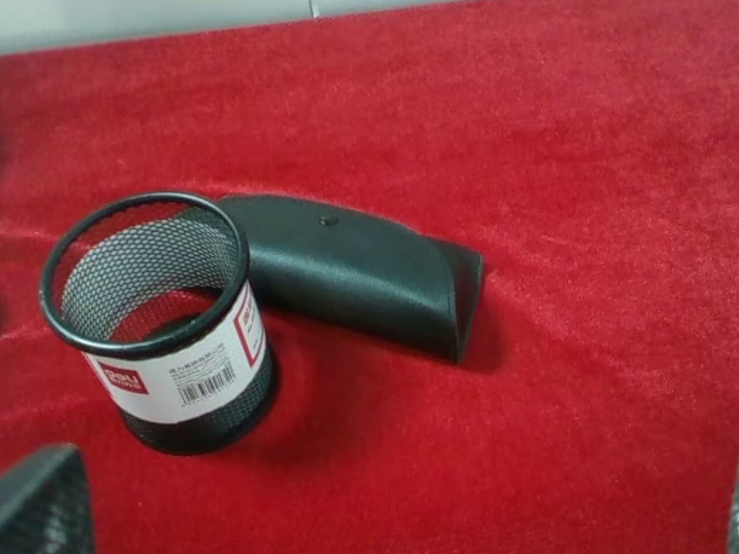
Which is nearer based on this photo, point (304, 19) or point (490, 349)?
point (490, 349)

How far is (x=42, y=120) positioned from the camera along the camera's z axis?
59.2 centimetres

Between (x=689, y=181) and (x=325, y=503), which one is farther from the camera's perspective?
(x=689, y=181)

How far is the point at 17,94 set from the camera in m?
0.61

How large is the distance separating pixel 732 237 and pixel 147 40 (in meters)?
0.42

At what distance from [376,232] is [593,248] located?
0.12 metres

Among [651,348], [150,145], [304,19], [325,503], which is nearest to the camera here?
[325,503]

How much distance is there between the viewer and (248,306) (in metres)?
0.39

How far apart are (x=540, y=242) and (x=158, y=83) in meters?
0.29

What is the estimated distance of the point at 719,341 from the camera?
0.44 meters

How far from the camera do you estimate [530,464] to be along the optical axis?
0.40 metres

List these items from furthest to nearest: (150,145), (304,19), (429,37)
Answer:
(304,19) → (429,37) → (150,145)

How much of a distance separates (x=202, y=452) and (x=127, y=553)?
56 millimetres

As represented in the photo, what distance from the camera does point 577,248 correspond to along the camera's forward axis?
19.10 inches

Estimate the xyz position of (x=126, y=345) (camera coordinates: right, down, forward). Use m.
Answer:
(-0.097, 0.027, 0.349)

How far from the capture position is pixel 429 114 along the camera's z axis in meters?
0.57

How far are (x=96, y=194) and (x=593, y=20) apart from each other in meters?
0.36

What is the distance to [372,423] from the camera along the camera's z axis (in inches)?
16.69

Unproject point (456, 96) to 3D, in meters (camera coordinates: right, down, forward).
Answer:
(0.058, -0.120, 0.576)

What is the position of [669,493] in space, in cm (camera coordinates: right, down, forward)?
(13.5, 9.7, 39.0)

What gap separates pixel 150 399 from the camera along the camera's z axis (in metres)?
0.39

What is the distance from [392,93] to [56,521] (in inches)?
19.79

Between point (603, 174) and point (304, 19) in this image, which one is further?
point (304, 19)
